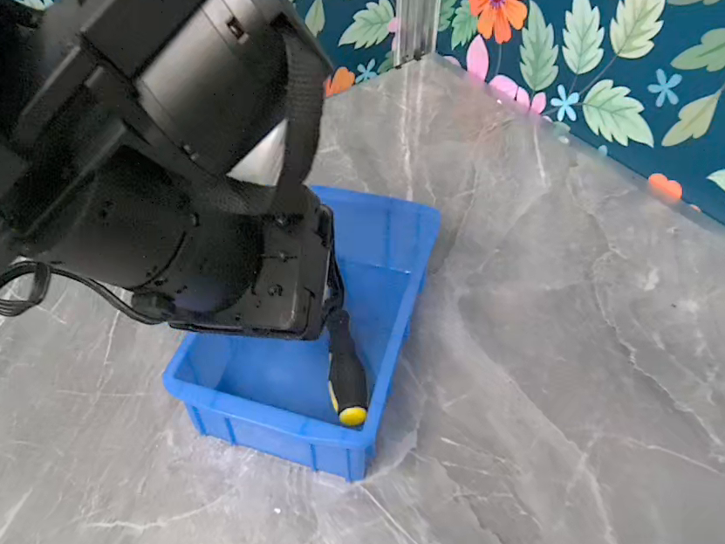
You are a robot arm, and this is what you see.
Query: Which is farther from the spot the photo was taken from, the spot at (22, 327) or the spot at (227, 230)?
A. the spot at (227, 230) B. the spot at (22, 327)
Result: B
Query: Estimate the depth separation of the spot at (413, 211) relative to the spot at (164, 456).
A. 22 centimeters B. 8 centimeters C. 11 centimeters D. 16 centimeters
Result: B
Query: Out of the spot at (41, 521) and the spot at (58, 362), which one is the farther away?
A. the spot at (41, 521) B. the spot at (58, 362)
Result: B
